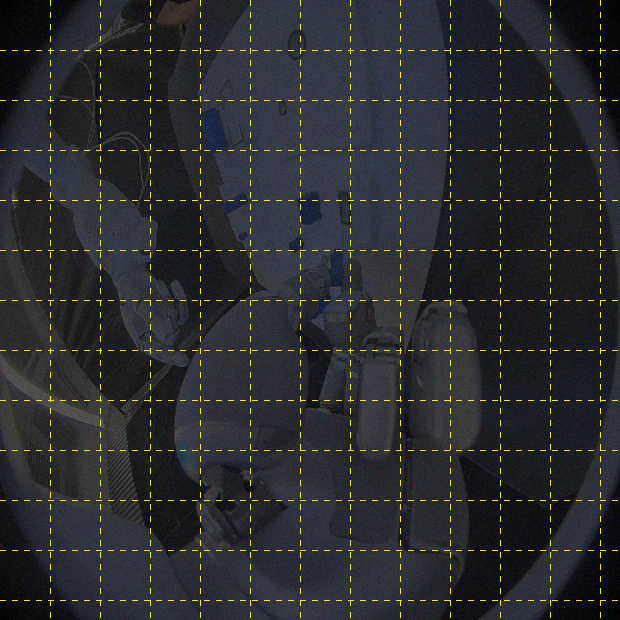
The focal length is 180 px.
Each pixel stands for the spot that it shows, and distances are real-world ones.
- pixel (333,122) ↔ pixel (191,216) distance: 122.6 centimetres
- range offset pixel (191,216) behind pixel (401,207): 81.8 centimetres
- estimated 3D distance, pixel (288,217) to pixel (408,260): 15.1 centimetres
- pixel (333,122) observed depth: 10.5 centimetres
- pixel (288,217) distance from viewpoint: 21.3 centimetres
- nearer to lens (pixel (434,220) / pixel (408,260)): pixel (434,220)
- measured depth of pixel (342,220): 15.3 centimetres
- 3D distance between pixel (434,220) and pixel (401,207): 2.7 centimetres
